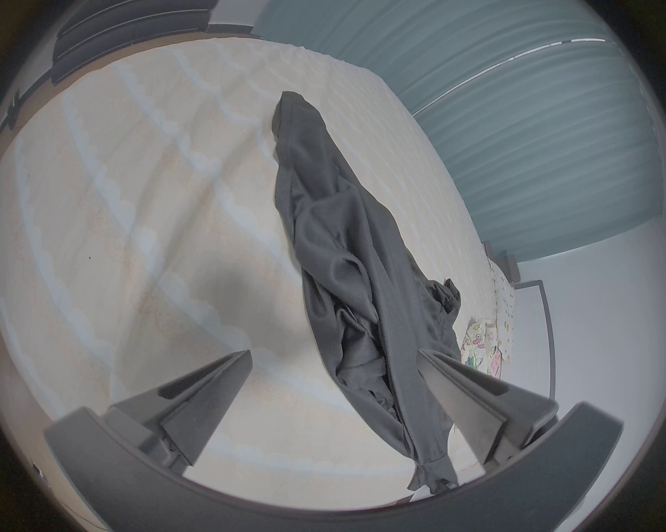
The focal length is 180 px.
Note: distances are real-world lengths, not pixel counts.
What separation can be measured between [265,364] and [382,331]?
109mm

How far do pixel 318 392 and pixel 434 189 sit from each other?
0.65 m

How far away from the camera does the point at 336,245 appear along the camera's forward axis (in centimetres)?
16.4

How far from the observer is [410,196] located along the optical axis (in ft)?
1.21

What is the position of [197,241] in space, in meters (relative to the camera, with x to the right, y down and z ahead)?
(-0.097, -0.017, 0.111)

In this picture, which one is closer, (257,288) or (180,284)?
(180,284)

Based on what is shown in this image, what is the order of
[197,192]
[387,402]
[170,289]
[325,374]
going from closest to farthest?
[170,289] → [197,192] → [325,374] → [387,402]

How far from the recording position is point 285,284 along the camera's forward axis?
0.15m

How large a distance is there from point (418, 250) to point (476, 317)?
530mm

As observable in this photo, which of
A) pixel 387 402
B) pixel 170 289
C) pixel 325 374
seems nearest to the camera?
pixel 170 289

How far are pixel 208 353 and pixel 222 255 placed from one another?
2.79 inches

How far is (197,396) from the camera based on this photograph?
45 millimetres

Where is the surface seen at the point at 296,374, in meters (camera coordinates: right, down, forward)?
(-0.030, 0.092, 0.136)

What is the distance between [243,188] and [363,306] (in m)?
0.15

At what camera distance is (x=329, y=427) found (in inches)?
5.46

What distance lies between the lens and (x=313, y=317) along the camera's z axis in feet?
0.50

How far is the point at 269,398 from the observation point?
0.383 ft

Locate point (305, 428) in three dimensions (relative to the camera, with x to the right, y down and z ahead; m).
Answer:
(-0.024, 0.146, 0.126)

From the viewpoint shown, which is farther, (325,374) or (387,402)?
(387,402)

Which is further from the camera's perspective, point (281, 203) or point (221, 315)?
point (281, 203)

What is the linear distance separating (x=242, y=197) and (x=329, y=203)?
0.259ft

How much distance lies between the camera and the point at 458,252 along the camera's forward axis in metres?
0.54

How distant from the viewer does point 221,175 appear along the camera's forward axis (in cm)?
13.0
